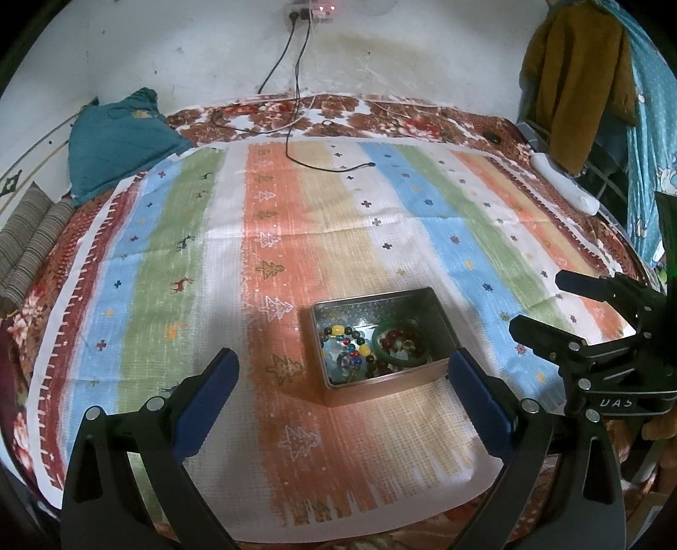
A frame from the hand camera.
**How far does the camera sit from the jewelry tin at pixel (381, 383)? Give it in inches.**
Around 8.6 in.

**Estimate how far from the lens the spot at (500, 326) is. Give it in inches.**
That's 13.1 in.

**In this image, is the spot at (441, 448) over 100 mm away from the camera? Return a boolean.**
true

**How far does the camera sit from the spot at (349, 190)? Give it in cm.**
It's about 51.6 cm away.

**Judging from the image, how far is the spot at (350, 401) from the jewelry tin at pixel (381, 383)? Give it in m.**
They're about 0.049 m apart.

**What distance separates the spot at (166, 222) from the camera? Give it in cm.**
40.4 cm or so.

